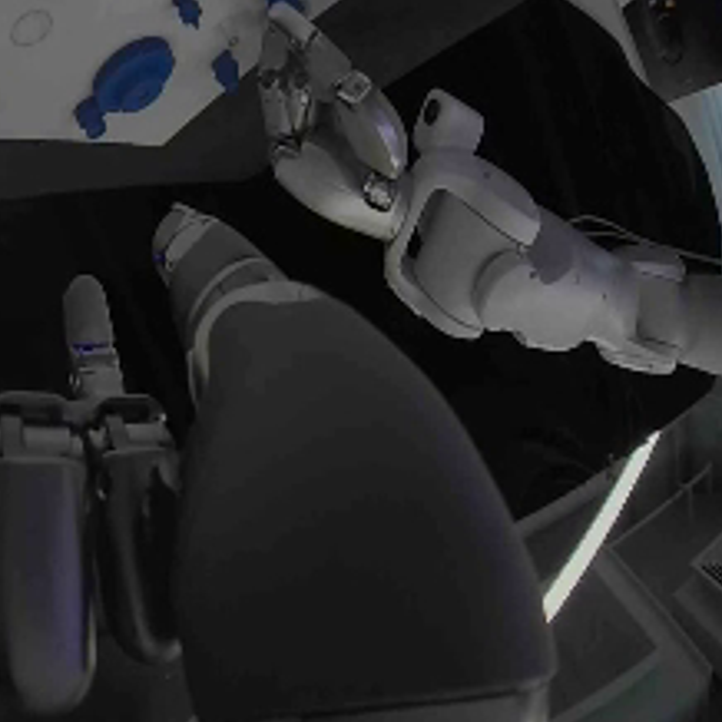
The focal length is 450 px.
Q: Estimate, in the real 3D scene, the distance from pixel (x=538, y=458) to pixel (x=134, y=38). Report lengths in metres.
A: Around 1.334 metres, point to point.
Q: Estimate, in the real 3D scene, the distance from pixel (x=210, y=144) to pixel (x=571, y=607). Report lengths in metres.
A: Around 1.775 metres, point to point.
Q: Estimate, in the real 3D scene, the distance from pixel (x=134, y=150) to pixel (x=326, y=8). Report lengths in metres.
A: Around 0.226 metres, point to point.
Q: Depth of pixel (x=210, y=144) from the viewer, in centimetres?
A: Estimated at 53.7 centimetres.
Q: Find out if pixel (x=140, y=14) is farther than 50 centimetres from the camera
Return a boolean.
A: false
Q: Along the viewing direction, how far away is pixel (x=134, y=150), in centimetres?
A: I'd say 39.6 centimetres.
